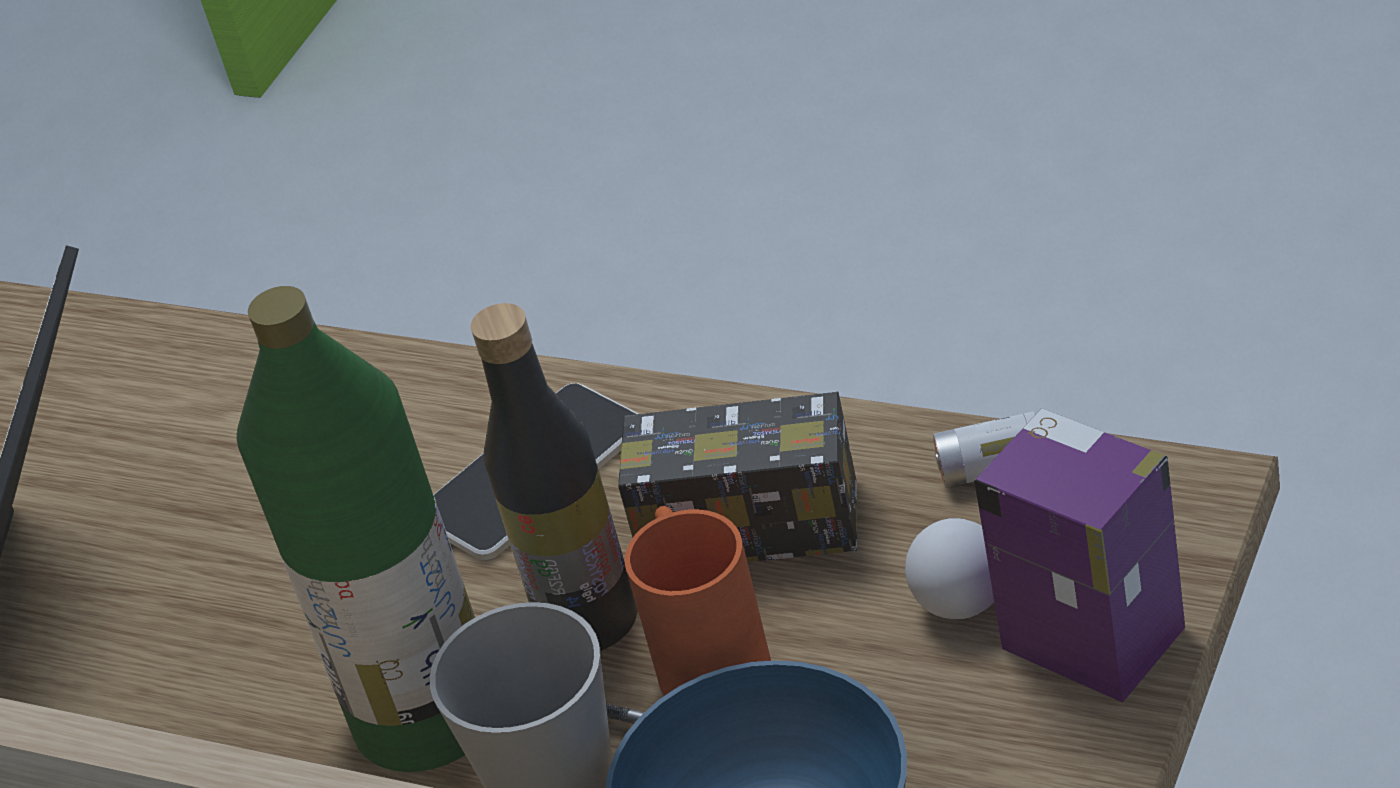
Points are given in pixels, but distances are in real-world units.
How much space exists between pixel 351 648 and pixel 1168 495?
44.6 cm

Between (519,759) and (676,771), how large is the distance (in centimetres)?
10.0

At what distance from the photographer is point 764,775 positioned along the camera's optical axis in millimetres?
1570

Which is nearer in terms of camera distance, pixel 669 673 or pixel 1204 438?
pixel 669 673

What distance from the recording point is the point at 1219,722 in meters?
2.441

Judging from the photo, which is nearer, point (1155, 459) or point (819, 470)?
point (1155, 459)

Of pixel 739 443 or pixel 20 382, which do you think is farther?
pixel 20 382

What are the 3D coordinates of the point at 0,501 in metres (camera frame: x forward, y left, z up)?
(1.556, 0.377, -0.058)

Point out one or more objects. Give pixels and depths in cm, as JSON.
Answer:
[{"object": "battery", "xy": [974, 447], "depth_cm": 169.6}, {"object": "mug", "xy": [700, 614], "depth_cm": 156.5}]

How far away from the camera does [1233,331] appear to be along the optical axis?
2.799m

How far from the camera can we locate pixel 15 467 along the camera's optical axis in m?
1.642

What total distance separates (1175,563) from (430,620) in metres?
0.405

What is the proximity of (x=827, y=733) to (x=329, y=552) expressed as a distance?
28.6 centimetres

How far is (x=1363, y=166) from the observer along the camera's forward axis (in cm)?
294.7

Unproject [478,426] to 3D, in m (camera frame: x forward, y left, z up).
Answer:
(1.837, 0.141, -0.021)

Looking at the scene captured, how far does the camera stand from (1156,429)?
2718mm

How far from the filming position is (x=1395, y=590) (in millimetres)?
2515

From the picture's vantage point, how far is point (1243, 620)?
8.272 ft
